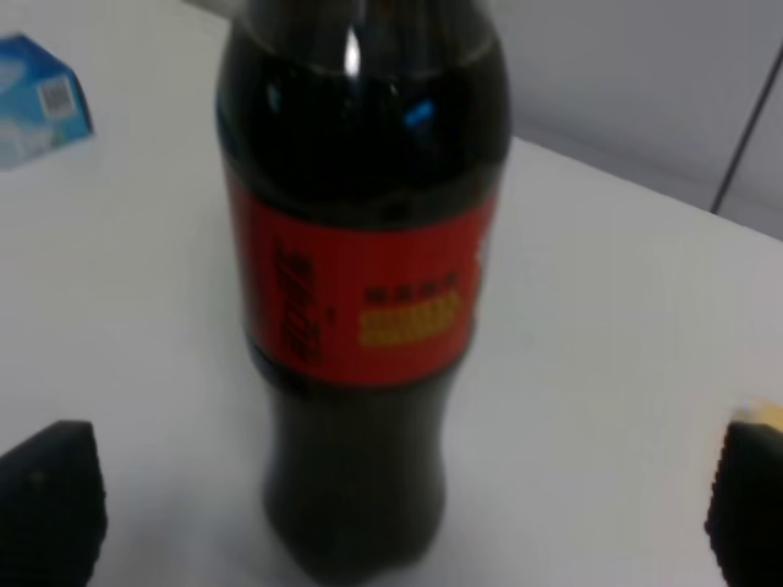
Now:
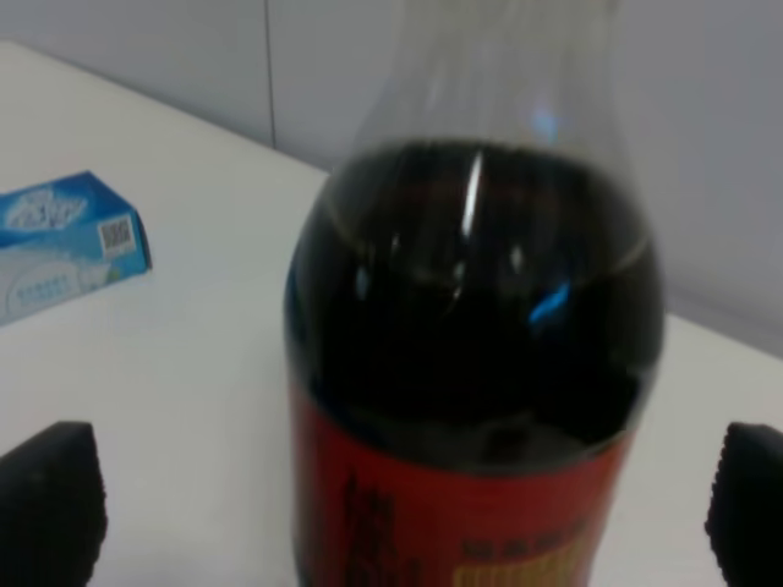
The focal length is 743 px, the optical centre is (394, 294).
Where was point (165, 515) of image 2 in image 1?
[130, 348]
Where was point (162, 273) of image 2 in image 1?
[104, 136]
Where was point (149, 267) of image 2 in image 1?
[91, 130]
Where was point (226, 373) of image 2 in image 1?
[176, 228]
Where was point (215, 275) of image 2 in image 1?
[157, 138]
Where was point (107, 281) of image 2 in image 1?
[51, 145]
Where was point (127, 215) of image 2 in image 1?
[65, 77]
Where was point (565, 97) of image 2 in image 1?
out of view
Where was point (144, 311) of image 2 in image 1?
[91, 172]
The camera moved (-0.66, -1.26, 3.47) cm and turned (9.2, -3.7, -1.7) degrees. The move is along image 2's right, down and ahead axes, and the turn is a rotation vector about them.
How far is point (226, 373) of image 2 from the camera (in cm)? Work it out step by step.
Match in image 1: (176, 228)
Lens distortion: small
Without the rotation = (176, 228) rotated by (-9.2, 3.7, 1.7) degrees = (228, 342)
Parallax in y = 342 - 373 = -31 px
Pixels from centre = 342 - 294 = 48 px
Depth = (focal length * move down - pixels from centre * move ahead) / parallax = (743 * (-1.26) - 48 * 3.47) / (-31) = (-936.18 - 166.56) / (-31) = -1102.74 / (-31) = 35.6 cm
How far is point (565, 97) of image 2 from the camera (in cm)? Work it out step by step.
Match in image 1: out of view, so can't triangulate
Depth: about 43.4 cm
